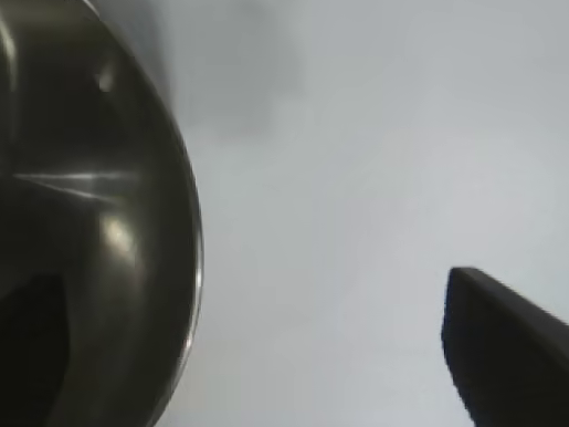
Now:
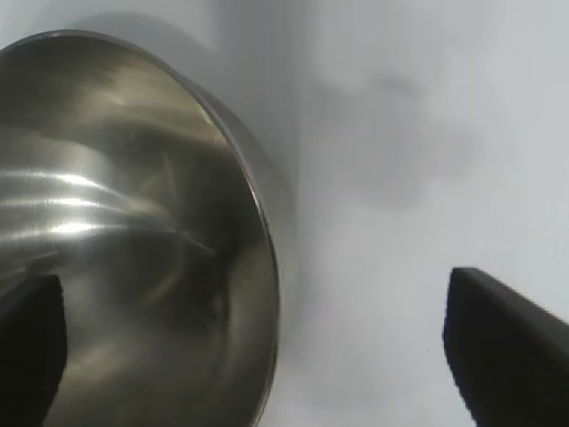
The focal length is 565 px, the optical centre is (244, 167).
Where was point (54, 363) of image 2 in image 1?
on the gripper
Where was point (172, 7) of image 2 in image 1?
out of view
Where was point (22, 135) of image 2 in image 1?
out of view
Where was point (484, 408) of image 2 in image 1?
on the gripper
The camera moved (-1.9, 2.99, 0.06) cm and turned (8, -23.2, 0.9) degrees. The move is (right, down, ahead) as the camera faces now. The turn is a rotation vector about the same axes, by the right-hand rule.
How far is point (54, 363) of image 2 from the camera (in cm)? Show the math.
Same point in image 1: it moves with the camera, so can't triangulate
Estimated depth ≈ 11.5 cm
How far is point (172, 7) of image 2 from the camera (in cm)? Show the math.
Same point in image 1: out of view, so can't triangulate
Estimated depth ≈ 31.0 cm
